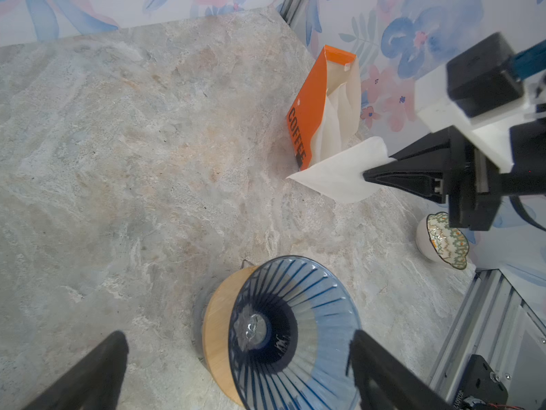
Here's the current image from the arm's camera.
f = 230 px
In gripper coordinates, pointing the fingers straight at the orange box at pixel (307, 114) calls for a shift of 11.4 centimeters right and 5.0 centimeters up.
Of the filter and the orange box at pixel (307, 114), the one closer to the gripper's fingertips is the filter.
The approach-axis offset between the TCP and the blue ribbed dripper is 7.4 centimeters.
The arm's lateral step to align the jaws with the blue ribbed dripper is 4.7 centimeters right.
